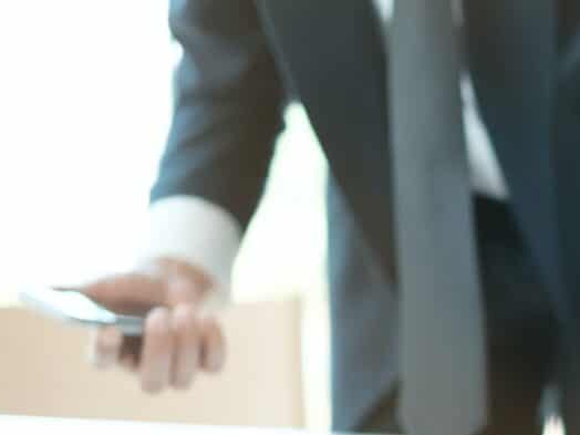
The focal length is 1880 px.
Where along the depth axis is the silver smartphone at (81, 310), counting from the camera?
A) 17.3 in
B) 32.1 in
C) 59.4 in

C) 59.4 in

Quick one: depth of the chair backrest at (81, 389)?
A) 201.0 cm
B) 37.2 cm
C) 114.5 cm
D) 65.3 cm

A) 201.0 cm

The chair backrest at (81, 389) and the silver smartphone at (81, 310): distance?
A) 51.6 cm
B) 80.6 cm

A) 51.6 cm

